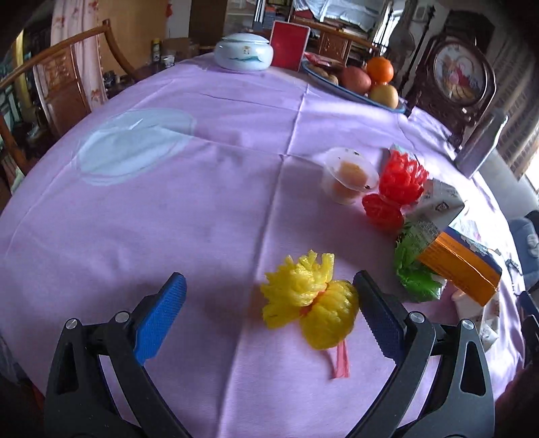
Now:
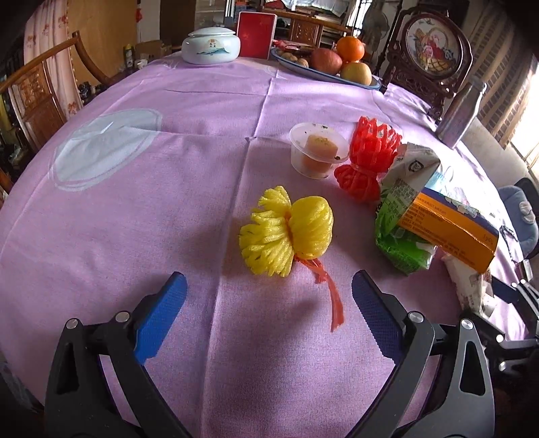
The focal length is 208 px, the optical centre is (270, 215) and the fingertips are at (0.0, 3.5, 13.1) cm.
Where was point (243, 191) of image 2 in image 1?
[276, 211]
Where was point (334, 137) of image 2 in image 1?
[364, 165]
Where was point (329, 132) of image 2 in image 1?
[360, 159]
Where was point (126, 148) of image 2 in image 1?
[156, 148]
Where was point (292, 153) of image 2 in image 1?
[324, 176]
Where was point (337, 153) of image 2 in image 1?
[367, 182]
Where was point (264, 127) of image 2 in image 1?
[296, 145]
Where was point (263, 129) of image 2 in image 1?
[296, 147]
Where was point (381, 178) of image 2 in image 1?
[405, 210]
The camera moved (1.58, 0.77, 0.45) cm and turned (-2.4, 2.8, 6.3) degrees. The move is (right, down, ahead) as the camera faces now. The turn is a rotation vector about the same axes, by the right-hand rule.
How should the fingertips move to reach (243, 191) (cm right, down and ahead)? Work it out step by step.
Same point in image 1: (276, 211)
Lens distortion: small
Without the rotation = (276, 211) rotated by (2.4, -2.8, -6.3) degrees = (265, 202)
Disparity in x = 265 − 243 = 22 px
Pixels from centre = 265 − 270 = -5 px
Depth = (focal length × move right − pixels from centre × move ahead) / disparity = (208 × 1.58 − (-5) × 0.45) / 22 = (328.64 − (-2.25)) / 22 = 330.89 / 22 = 15.0 cm
Right of the camera = (x − centre x) × depth / focal length = (243 − 270) × 15.0 / 208 = -1.9 cm
Down from the camera = (y − centre y) × depth / focal length = (191 − 215) × 15.0 / 208 = -1.7 cm
From the fingertips = (right, down, depth) − fingertips = (-1.9, -1.7, 15.0) − (0.0, 3.5, 13.1) = (-1.9, -5.2, 1.9) cm
Between the fingers? no
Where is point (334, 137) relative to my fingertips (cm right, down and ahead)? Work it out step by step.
Same point in image 1: (364, 165)
Lens distortion: too large to triangulate
Depth ≈ 17.5 cm
Right of the camera ≈ 5.9 cm
Down from the camera ≈ -7.1 cm
From the fingertips = (right, down, depth) − fingertips = (5.9, -7.1, 17.5) − (0.0, 3.5, 13.1) = (5.9, -10.6, 4.4) cm
Between the fingers? no
